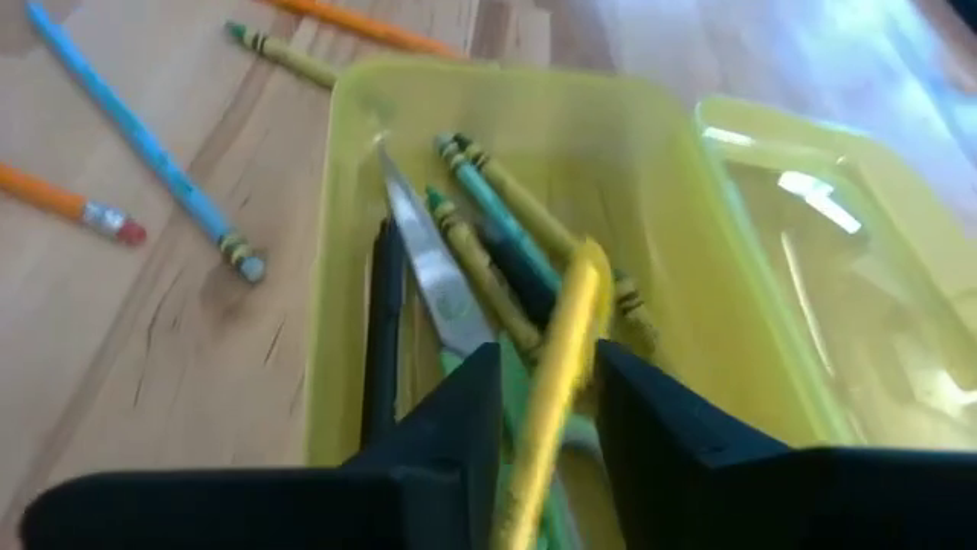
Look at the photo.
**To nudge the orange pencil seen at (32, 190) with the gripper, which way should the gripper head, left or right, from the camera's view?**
left

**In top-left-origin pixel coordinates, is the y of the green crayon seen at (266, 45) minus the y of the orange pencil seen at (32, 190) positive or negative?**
negative

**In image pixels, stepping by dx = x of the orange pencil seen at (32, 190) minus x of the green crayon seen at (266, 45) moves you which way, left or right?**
left

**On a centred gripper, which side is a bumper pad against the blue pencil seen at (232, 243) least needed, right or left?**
right

